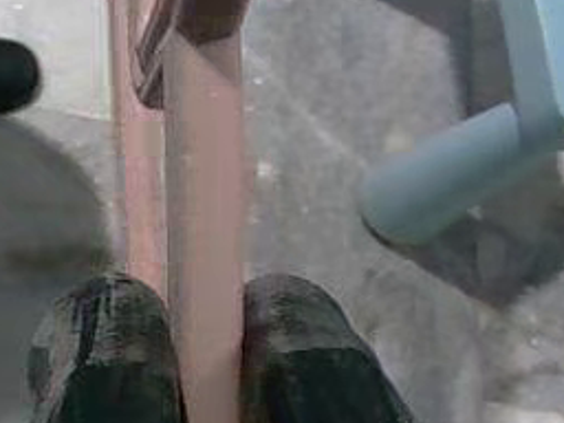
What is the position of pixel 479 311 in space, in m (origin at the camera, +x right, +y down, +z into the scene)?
(0.180, 0.095, 0.865)

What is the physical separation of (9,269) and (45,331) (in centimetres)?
68.6

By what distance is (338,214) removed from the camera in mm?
840

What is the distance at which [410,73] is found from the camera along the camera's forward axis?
881 millimetres

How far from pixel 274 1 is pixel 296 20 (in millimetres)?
28

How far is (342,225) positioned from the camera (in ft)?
2.755

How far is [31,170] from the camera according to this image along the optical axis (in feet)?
2.489

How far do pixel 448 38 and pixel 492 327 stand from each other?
278mm

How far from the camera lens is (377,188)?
2.669ft

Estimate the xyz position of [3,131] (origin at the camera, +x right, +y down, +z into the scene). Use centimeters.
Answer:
(-24.4, -7.1, 75.8)

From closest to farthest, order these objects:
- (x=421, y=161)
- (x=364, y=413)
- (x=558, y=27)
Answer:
(x=364, y=413)
(x=558, y=27)
(x=421, y=161)

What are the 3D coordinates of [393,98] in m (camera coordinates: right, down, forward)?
(0.102, -0.106, 0.872)

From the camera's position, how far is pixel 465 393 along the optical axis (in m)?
0.849

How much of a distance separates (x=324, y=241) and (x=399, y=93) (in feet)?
0.528

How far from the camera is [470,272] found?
869 millimetres

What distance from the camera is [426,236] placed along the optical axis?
827 millimetres

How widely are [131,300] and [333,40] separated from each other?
0.799 metres

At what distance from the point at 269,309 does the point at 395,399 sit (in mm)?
15

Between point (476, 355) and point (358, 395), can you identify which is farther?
point (476, 355)

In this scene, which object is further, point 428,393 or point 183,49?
point 428,393

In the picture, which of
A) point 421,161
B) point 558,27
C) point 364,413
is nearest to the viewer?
point 364,413

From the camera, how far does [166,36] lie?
81 mm
